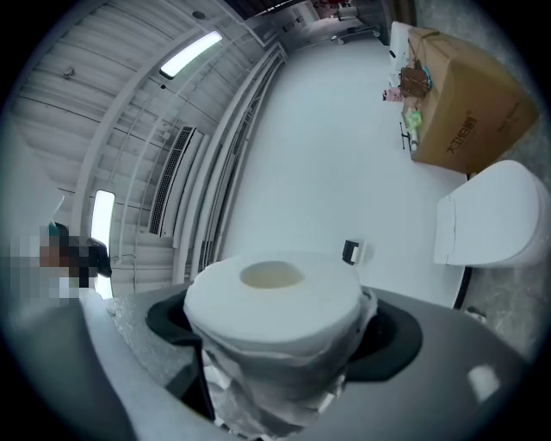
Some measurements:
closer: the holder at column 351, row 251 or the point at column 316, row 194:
holder at column 351, row 251
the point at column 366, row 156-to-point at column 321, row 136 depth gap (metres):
0.283
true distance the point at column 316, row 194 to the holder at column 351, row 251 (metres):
0.593
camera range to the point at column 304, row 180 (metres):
1.280
